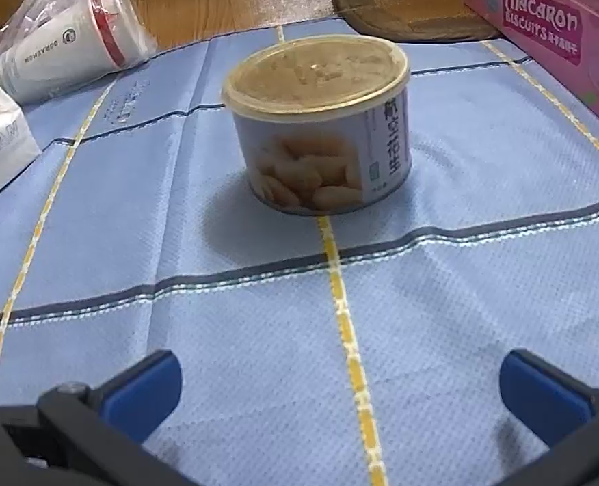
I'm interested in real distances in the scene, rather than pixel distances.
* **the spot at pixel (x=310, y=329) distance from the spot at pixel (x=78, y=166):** 196 millimetres
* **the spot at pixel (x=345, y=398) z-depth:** 155 millimetres
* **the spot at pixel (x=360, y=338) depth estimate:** 171 millimetres
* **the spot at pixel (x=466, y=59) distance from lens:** 322 millimetres
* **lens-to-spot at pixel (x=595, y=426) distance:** 72 millimetres
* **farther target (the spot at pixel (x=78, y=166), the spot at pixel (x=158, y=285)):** The spot at pixel (x=78, y=166)
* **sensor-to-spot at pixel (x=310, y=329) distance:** 177 millimetres
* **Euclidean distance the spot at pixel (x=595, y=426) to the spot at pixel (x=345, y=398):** 93 millimetres
